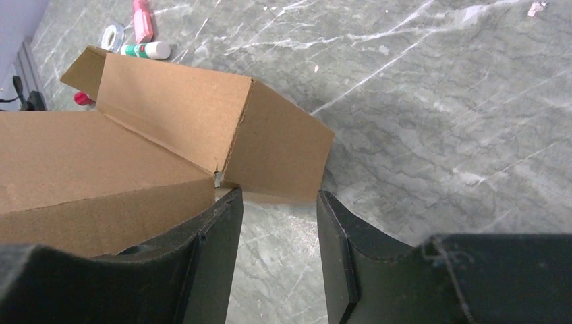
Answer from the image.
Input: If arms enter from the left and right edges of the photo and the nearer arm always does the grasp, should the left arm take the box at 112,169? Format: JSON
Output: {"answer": "yes"}
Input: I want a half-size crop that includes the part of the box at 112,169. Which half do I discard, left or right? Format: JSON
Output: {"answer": "right"}
